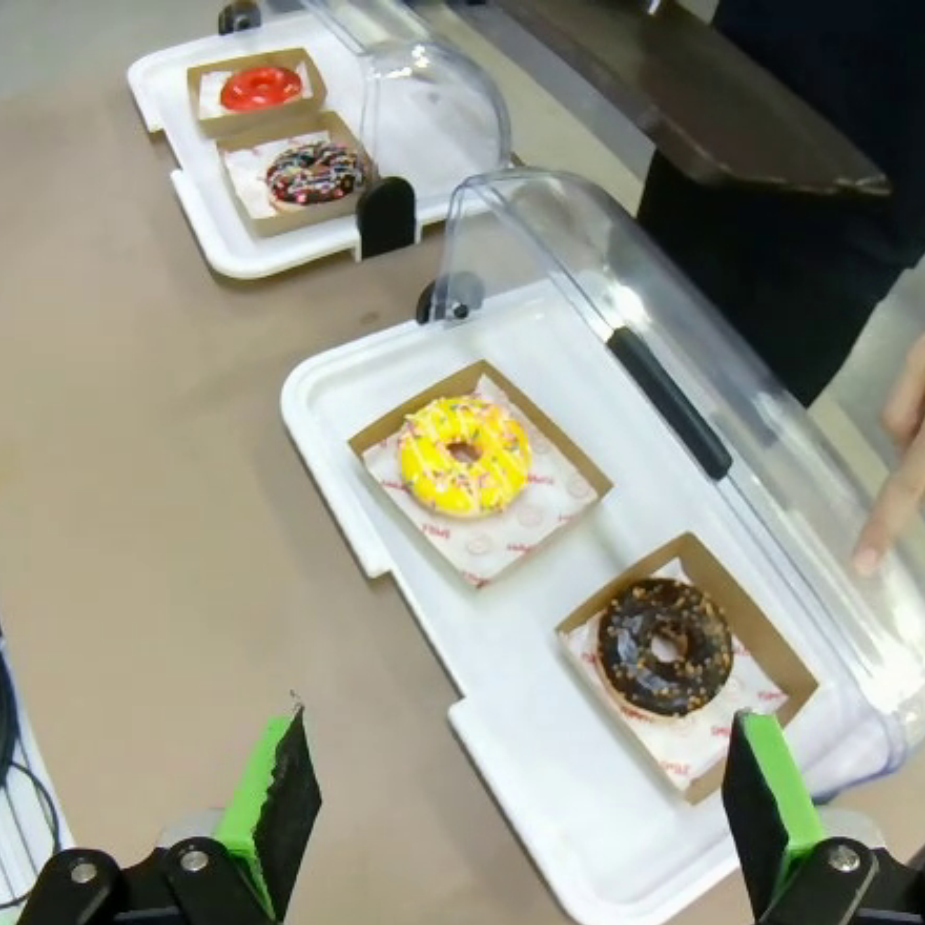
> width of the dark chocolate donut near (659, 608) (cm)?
9.0 centimetres
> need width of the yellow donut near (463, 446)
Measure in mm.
90 millimetres
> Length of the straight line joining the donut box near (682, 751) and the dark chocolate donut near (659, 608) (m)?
0.097 metres
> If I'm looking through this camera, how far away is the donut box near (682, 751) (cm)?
47.8 centimetres
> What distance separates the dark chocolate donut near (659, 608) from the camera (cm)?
48.4 centimetres
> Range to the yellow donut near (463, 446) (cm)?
53.2 centimetres
